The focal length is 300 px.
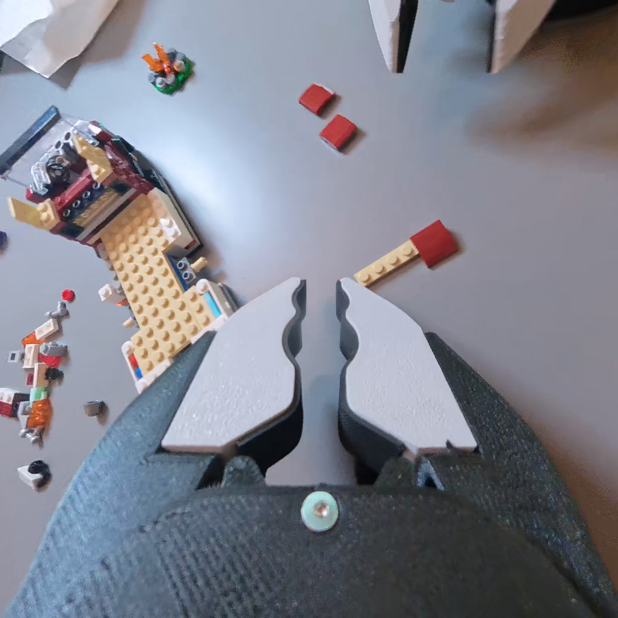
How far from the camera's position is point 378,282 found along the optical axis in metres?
0.153

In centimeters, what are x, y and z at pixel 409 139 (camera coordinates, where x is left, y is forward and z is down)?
(-5.5, 15.9, -9.1)

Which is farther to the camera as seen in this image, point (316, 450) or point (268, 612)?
point (316, 450)

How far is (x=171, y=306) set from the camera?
169mm

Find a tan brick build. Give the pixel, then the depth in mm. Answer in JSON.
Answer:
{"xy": [151, 293], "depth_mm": 176}

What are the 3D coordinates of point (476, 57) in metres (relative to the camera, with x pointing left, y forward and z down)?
(-0.089, 0.154, -0.133)

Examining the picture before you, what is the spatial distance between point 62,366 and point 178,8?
0.936ft

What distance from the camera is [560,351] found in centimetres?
12.2

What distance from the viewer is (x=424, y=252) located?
0.142 meters

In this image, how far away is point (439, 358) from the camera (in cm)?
8.4

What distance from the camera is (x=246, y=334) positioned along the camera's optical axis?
95mm

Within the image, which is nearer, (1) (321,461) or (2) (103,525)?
(2) (103,525)

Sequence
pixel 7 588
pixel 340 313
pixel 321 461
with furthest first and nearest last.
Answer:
pixel 7 588 > pixel 321 461 > pixel 340 313

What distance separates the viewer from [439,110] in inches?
6.15

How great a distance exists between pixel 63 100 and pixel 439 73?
30.8cm

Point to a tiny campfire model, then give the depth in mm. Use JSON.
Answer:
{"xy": [169, 67], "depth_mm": 219}

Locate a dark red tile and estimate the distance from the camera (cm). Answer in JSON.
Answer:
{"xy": [434, 243], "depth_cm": 14.1}

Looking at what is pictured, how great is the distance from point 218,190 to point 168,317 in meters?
0.088

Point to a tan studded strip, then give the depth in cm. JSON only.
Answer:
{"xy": [385, 263], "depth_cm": 15.0}

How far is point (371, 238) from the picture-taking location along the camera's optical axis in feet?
0.518

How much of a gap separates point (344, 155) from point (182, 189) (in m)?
0.112
